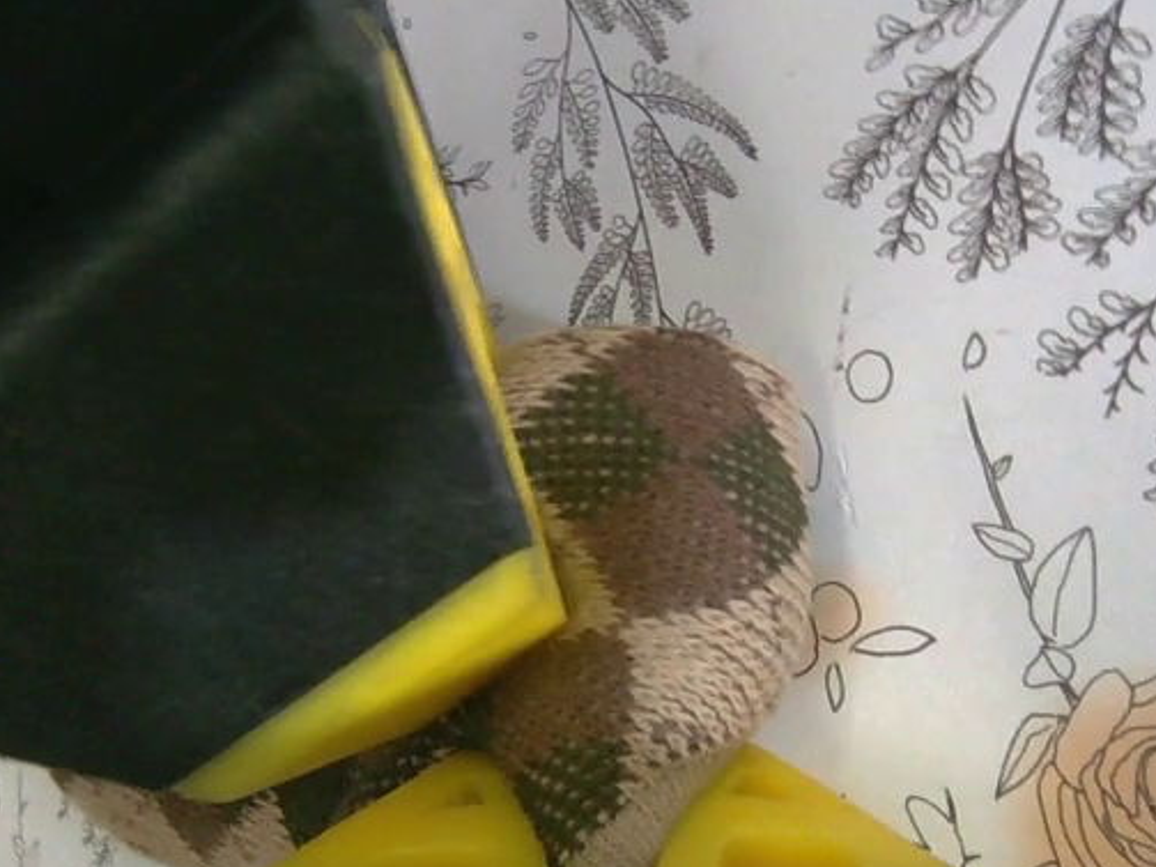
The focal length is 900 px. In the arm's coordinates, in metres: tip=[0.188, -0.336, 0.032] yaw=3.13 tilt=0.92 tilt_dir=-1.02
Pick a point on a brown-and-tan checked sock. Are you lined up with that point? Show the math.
Brown-and-tan checked sock: pixel (658, 433)
Where the gripper would land if lowered straight down: (689, 793)
Offset right in the picture: about 0.015 m (as if seen from straight overhead; perspective puts the point's pixel left of the landing spot)
Offset up in the picture: about 0.035 m
Picture right, in the arm's axes = (cos(yaw), sin(yaw)) = (cos(3.13), sin(3.13)) = (-1.000, 0.012)
Picture up, in the arm's axes = (-sin(yaw), cos(yaw)) = (-0.012, -1.000)
Move = offset right * picture right + offset up * picture up = 0.015 * (-1.000, 0.012) + 0.035 * (-0.012, -1.000) = (-0.015, -0.035) m
Target = tip + move = (0.188, -0.336) + (-0.015, -0.035) = (0.173, -0.371) m
Length of the move = sqrt((-0.015)^2 + (-0.035)^2) = 0.038 m
Lined up (within 0.02 m)? 0.038 >= 0.02, so no
